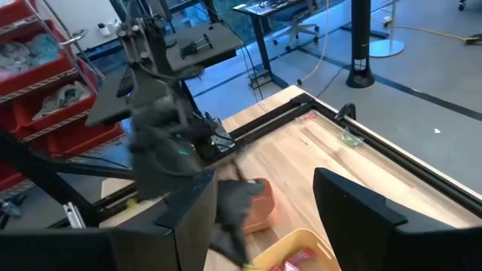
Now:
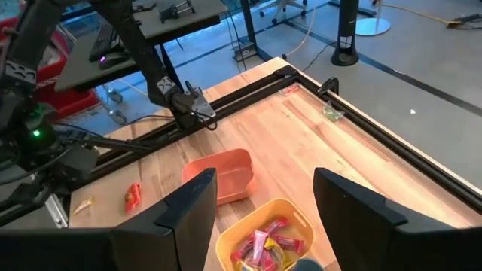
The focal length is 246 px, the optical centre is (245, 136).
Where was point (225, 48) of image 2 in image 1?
[241, 76]
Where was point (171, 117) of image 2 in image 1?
[192, 147]
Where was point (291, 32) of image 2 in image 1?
[305, 58]
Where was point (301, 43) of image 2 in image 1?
[315, 67]
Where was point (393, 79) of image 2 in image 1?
[412, 98]
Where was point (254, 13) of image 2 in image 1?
[268, 41]
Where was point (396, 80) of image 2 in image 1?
[416, 99]
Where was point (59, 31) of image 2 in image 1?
[89, 70]
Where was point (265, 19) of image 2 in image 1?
[279, 47]
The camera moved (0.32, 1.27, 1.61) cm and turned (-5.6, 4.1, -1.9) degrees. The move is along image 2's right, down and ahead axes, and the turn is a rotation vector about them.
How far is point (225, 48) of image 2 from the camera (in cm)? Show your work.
Same point in image 1: (241, 76)
Lens distortion: small
Corrected for the turn = (241, 76) rotated by (5.6, -4.1, 1.9) degrees = (225, 49)
Disparity in y = 49 - 48 = 1 px, too small to triangulate
Depth by eye ~ 305.7 cm
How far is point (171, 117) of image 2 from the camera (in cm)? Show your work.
Same point in image 1: (192, 147)
Lens distortion: small
Corrected for the turn = (192, 147) rotated by (5.6, -4.1, 1.9) degrees = (173, 121)
Disparity in y = 121 - 117 = 4 px, too small to triangulate
Depth by eye ~ 79.6 cm
